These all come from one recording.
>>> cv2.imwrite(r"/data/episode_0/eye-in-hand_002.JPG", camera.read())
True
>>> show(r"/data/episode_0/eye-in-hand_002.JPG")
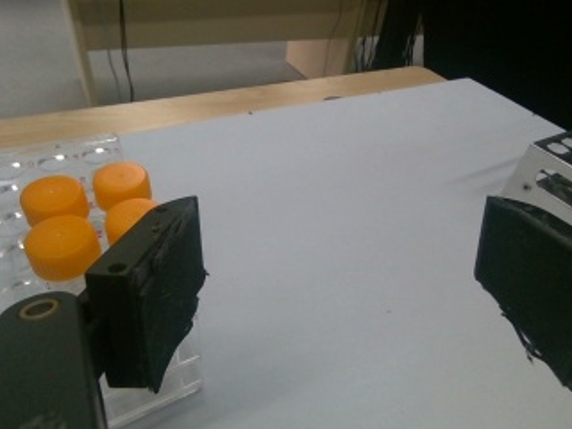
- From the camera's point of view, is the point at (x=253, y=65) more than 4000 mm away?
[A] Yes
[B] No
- B
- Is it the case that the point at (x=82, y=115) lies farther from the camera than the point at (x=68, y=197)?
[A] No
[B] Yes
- B
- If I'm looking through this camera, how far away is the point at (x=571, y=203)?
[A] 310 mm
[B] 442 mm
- A
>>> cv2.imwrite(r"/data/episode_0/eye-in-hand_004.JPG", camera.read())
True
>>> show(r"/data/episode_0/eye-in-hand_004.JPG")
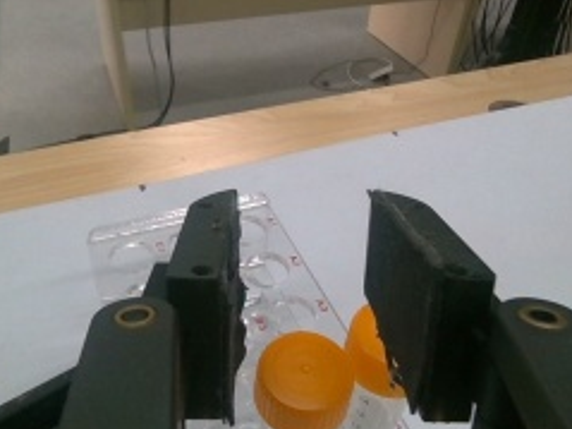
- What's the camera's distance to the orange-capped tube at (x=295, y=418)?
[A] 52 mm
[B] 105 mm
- B
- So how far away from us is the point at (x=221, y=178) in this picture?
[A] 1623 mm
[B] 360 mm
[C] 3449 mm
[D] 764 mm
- B
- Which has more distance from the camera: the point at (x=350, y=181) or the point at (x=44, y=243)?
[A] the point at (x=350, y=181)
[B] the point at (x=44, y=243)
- A
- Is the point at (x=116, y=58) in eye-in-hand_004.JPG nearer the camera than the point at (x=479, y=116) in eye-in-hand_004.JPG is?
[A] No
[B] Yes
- A
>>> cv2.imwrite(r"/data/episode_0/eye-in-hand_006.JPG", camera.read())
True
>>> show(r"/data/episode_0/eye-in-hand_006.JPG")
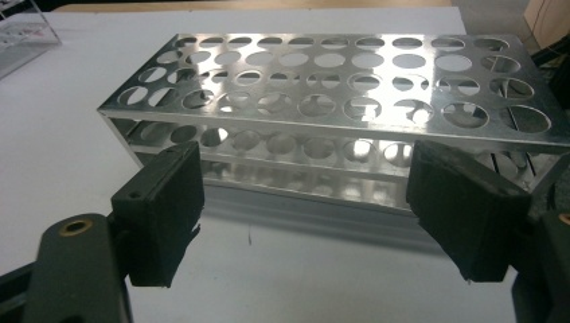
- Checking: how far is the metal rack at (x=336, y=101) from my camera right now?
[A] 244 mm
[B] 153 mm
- B
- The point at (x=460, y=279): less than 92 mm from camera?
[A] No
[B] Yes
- A
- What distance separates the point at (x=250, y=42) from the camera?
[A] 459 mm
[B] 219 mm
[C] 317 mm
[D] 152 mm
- B
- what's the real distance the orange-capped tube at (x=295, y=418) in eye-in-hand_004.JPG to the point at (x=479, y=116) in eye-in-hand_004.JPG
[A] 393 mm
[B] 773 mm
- A
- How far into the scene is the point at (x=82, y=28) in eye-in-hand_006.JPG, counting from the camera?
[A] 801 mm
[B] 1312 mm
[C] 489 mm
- C
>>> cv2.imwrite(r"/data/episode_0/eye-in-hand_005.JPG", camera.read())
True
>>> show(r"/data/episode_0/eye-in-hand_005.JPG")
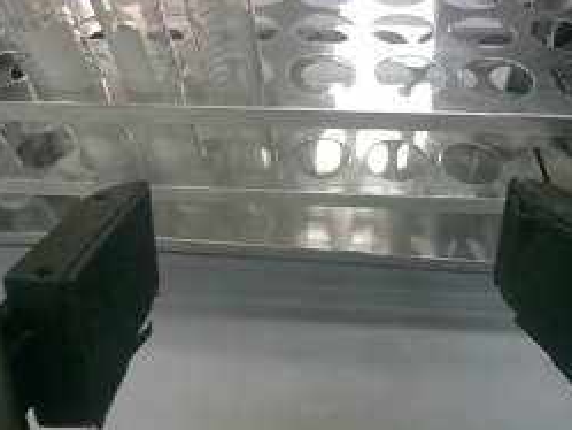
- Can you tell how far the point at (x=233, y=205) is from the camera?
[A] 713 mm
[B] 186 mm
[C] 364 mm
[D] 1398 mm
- B
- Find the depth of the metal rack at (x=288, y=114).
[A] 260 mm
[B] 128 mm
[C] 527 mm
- B
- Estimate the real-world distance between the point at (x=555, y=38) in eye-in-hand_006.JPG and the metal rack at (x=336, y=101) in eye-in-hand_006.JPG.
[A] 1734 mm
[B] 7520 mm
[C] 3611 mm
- A
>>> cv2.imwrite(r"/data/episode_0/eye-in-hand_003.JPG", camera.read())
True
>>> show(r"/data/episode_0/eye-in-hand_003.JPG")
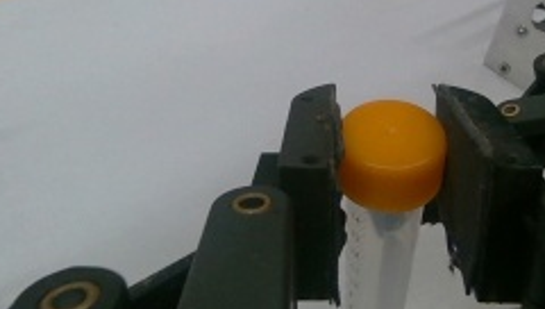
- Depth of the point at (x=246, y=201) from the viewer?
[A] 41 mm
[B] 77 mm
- B
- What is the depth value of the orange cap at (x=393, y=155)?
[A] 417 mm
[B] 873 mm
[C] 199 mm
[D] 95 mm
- D
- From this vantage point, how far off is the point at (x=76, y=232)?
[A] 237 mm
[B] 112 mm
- A
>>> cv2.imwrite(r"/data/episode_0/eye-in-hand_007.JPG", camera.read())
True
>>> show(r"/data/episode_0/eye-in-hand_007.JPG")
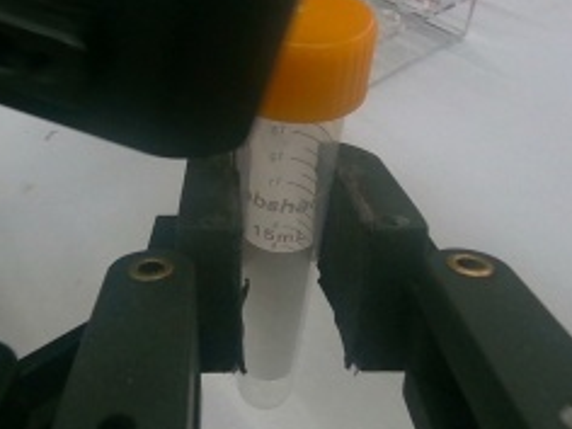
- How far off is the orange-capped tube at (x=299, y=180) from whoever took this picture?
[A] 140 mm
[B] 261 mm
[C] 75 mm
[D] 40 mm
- C
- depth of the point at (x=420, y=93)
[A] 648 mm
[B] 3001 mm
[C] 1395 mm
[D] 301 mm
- D
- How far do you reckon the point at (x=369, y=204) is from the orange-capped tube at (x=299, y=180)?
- 11 mm
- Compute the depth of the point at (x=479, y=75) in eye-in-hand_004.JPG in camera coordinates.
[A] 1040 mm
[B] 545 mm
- B
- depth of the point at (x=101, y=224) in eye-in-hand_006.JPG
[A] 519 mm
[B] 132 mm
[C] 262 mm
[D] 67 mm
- D
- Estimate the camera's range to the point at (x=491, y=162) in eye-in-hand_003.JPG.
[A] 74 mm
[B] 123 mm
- A
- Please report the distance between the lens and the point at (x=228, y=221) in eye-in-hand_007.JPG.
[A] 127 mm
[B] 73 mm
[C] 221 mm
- B
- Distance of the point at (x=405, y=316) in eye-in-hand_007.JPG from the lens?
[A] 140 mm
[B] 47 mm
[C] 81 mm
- C
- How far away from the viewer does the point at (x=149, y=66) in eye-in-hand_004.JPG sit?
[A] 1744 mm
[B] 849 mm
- A
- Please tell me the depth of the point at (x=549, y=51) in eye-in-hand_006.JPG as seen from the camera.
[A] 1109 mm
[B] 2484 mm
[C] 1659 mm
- A
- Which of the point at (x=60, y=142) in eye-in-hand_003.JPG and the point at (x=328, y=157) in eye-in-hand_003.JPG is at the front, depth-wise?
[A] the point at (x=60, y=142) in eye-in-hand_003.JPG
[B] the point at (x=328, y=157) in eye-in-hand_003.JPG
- B
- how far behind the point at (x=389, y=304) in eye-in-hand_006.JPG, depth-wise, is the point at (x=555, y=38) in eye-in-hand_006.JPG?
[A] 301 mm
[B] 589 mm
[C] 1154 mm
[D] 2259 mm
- C
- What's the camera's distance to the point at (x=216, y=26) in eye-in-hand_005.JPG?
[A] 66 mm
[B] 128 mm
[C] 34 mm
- B
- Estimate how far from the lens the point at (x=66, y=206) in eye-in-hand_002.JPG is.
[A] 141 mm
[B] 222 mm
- A
